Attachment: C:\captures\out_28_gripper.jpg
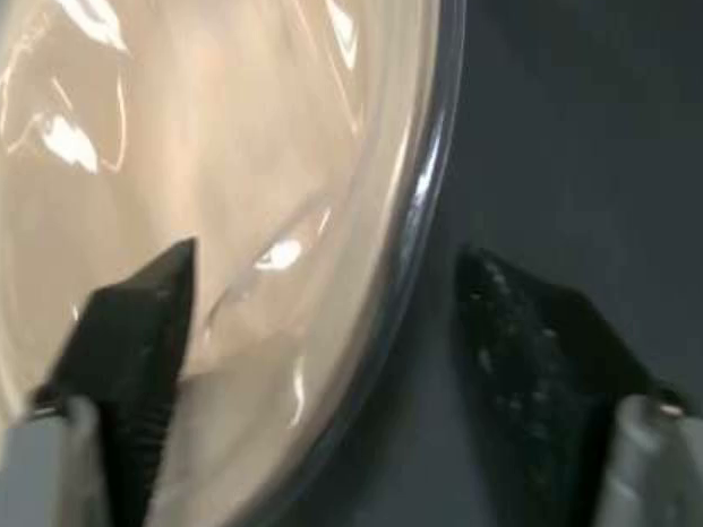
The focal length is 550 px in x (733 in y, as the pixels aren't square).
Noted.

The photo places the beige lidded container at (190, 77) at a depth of 18 cm.
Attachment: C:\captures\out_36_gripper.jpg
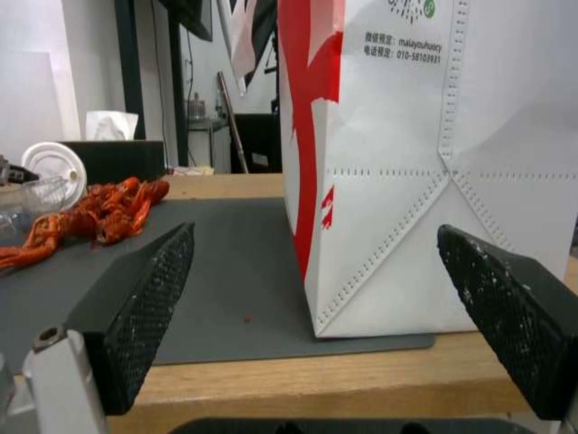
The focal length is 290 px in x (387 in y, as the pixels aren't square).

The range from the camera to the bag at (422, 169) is 20 cm.
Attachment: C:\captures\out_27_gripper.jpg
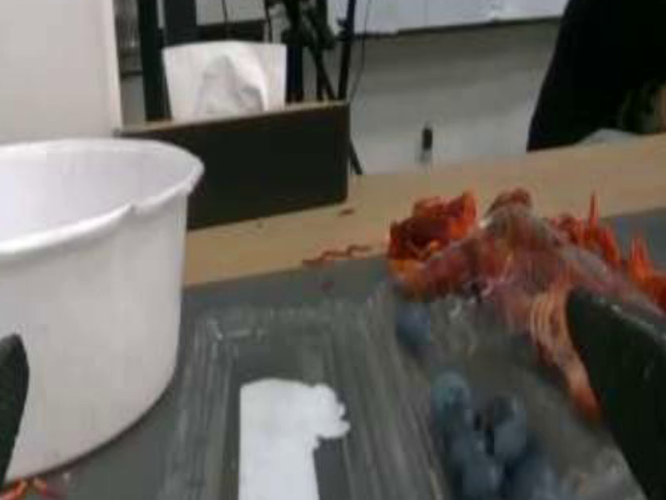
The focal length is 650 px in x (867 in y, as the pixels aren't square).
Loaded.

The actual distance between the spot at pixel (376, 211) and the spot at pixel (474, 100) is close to 259 cm.
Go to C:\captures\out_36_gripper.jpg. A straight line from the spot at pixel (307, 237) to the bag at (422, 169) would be 9 cm long.
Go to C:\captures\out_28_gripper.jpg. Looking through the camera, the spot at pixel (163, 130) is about 17 cm away.
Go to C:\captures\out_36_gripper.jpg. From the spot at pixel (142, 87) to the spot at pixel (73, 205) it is 66 cm.
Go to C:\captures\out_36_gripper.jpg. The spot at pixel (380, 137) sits 19 cm from the camera.
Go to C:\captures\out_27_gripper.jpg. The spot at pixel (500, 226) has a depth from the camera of 44 cm.
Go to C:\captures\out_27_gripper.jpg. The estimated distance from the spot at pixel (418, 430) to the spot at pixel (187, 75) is 45 cm.
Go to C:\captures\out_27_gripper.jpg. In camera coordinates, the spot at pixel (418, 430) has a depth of 30 cm.
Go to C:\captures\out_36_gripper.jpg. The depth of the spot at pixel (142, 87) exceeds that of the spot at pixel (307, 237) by 80 cm.
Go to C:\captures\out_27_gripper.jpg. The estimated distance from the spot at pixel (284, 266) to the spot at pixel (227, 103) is 20 cm.
